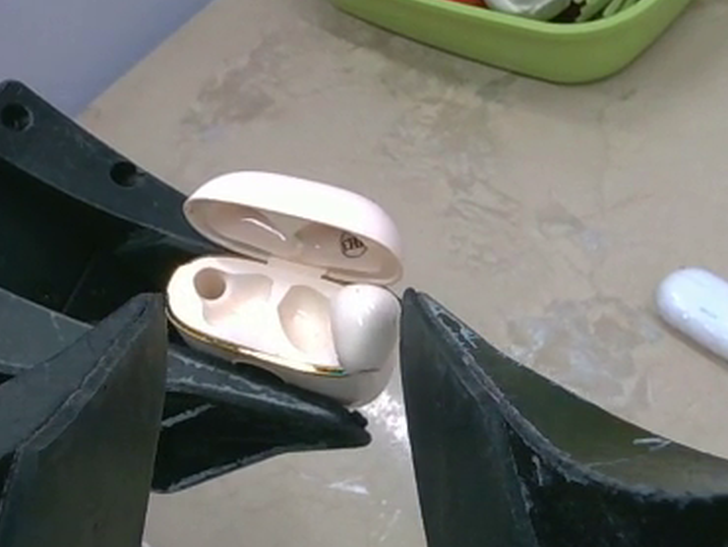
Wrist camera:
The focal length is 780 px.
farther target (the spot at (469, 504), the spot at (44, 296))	spot at (44, 296)
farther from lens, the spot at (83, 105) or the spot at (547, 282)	spot at (83, 105)
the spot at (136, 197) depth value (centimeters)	19.6
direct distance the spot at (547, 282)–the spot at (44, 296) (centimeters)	38.0
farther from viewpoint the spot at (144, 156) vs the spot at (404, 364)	spot at (144, 156)
